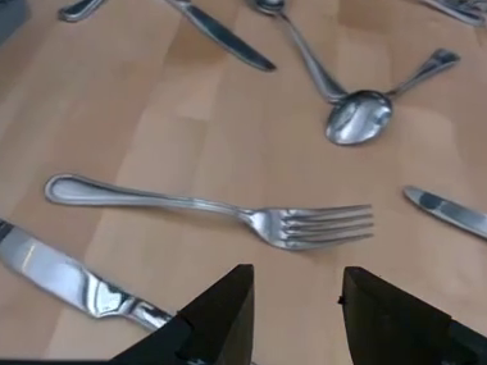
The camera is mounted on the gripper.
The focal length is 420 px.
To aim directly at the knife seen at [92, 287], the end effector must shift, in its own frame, down.
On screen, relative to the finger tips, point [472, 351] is lower.
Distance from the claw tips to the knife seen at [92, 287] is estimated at 141 mm.
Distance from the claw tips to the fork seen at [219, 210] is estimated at 144 mm.
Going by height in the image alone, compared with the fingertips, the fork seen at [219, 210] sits higher.
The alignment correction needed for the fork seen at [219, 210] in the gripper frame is 29 mm left and 28 mm down.
